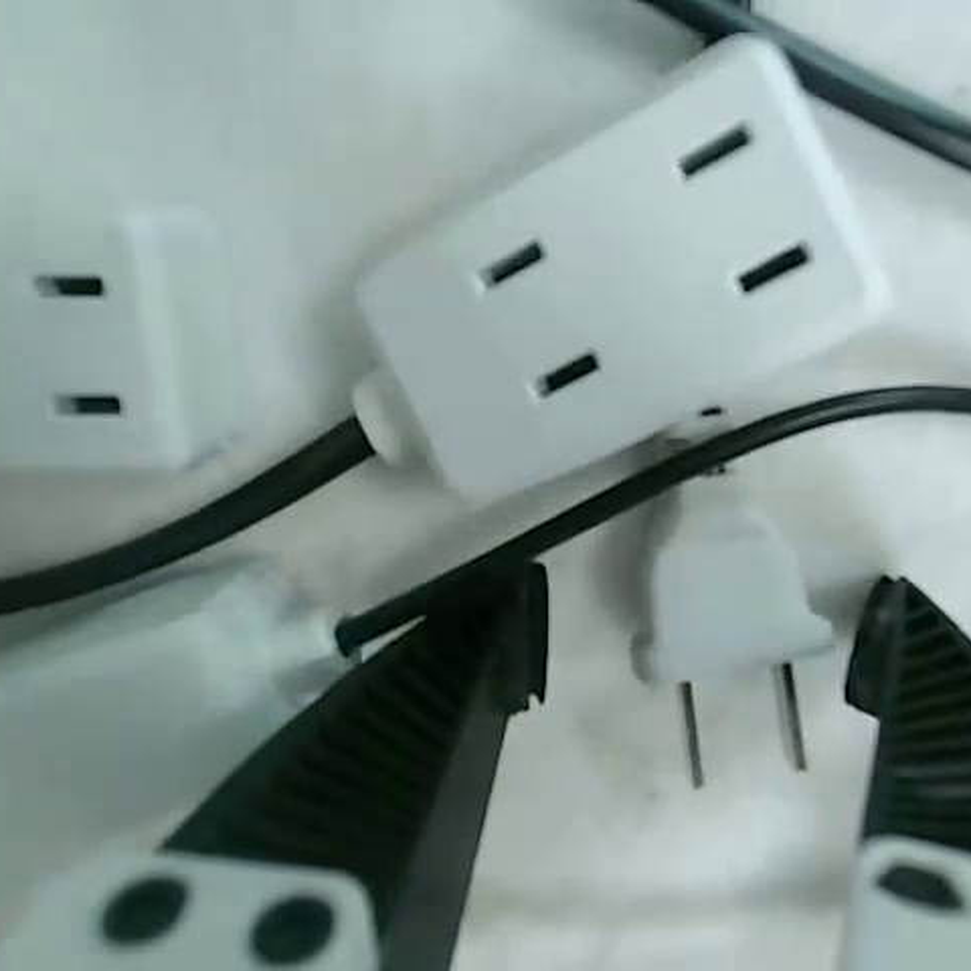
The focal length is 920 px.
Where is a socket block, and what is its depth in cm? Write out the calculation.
Position in the image: (630, 266)
Endpoints: (401, 393), (833, 166)
Apparent span = √((833 - 401)² + (393 - 166)²) = 488 px
Real span ≈ 5.1 cm
Depth = focal length × real span / apparent span = 920 × 5.1 / 488 = 9.6 cm
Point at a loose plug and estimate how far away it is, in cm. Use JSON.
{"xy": [729, 577], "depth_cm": 11.3}
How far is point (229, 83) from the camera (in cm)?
10.9
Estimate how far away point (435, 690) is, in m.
0.104
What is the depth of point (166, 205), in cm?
11.2
